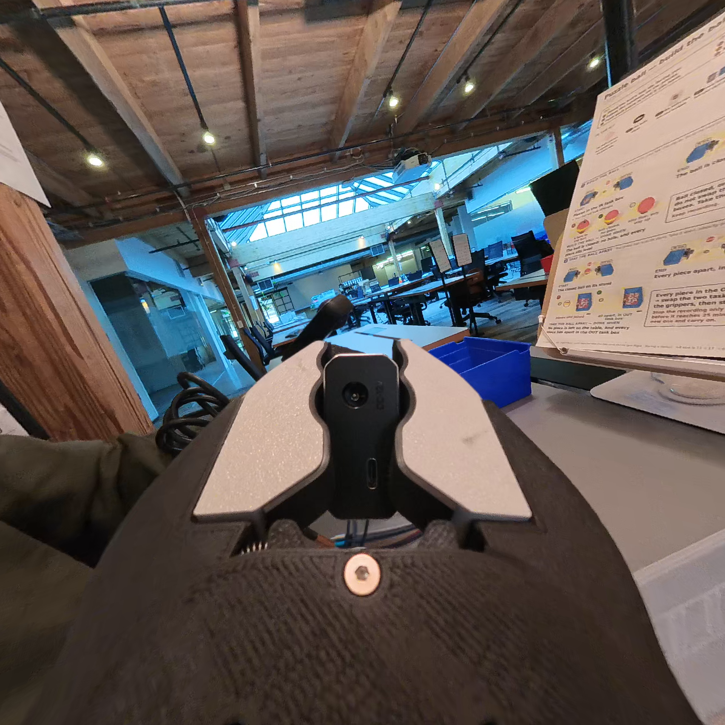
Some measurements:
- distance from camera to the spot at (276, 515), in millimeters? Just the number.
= 65
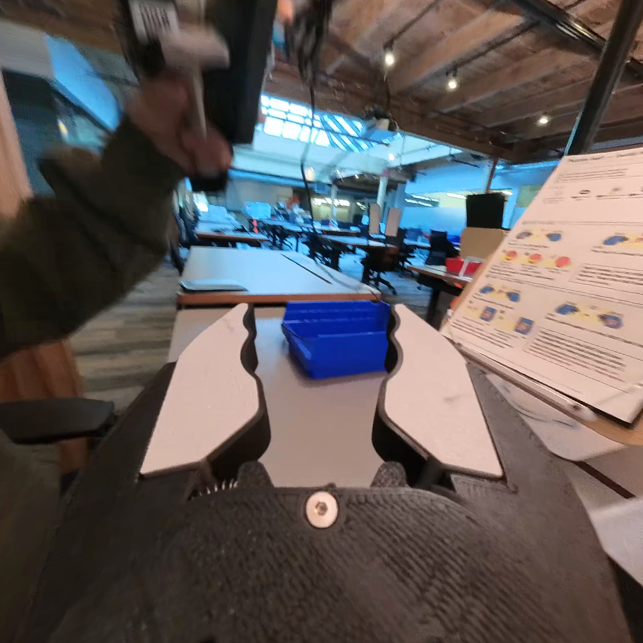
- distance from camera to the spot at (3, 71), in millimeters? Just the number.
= 3558
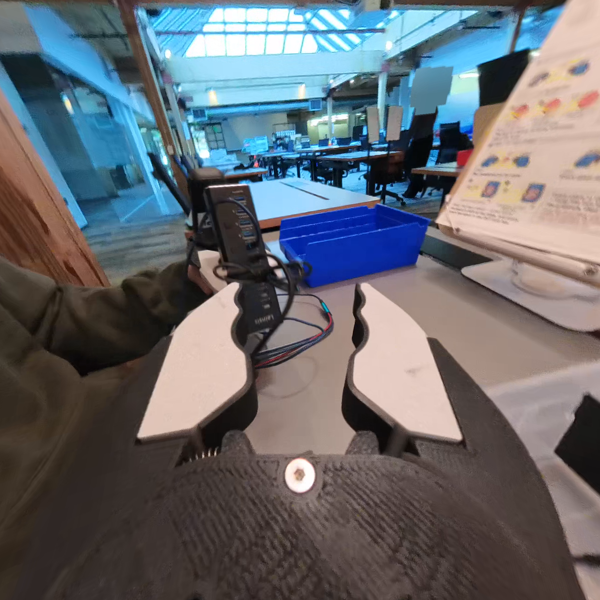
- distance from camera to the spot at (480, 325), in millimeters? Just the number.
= 393
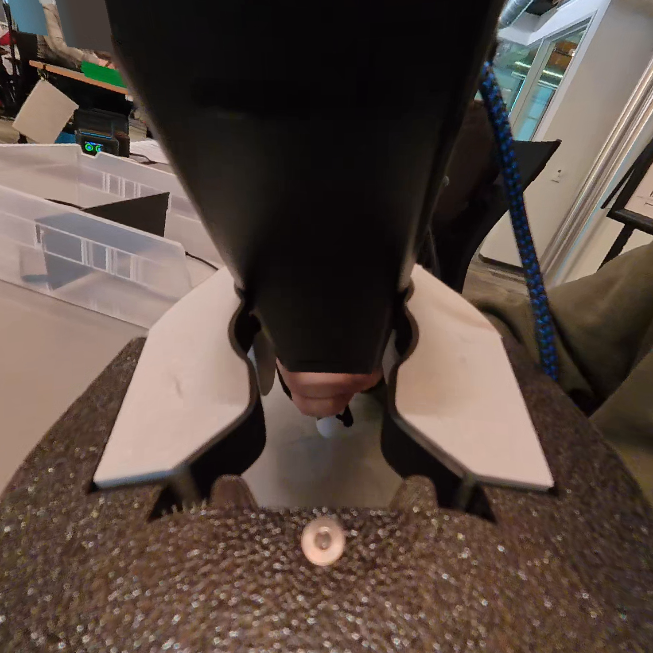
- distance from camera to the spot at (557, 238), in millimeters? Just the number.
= 3552
